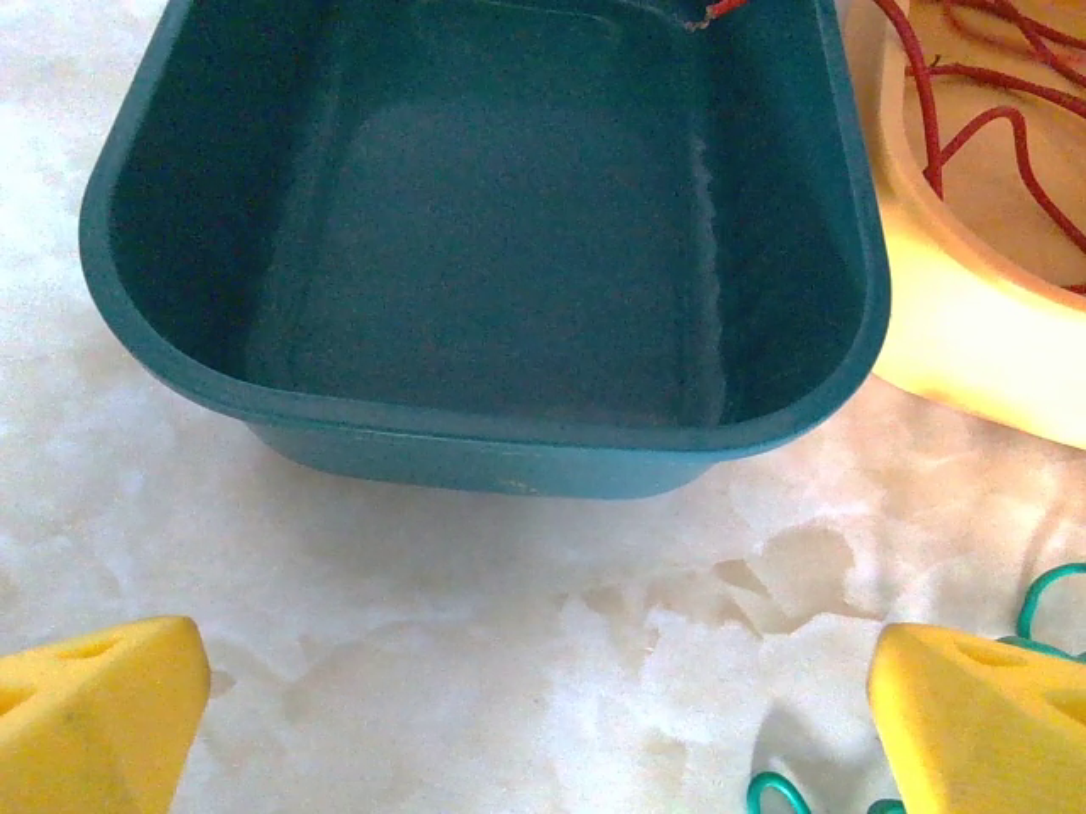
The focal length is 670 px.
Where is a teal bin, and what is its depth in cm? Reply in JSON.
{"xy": [509, 445], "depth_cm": 11.7}
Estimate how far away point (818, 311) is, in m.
0.155
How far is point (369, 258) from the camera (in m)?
0.205
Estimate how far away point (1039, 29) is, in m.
0.287
